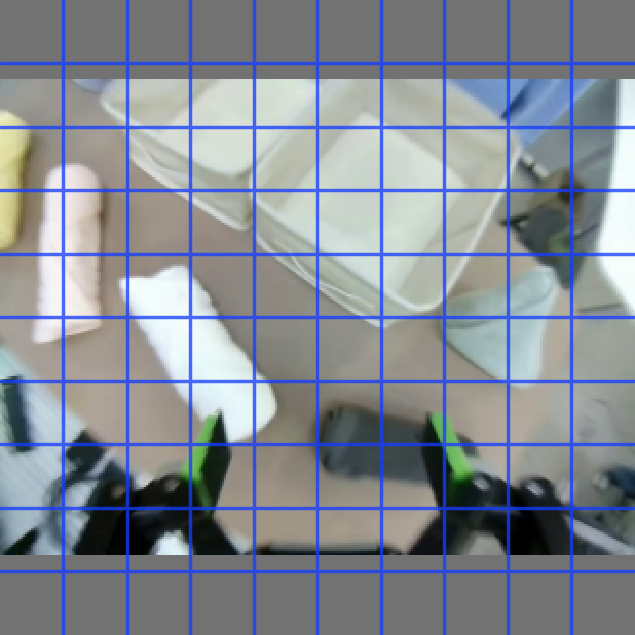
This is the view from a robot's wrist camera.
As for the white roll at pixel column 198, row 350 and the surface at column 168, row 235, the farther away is the surface at column 168, row 235.
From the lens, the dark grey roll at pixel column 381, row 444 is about thirty-nine centimetres away.
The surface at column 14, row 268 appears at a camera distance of forty centimetres.
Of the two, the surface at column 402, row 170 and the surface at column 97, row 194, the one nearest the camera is the surface at column 97, row 194.
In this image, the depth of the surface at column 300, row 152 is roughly thirty-eight centimetres.
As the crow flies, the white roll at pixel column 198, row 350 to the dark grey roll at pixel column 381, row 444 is twenty-three centimetres.
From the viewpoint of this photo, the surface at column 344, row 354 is forty-six centimetres away.
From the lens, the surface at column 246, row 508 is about forty-three centimetres away.
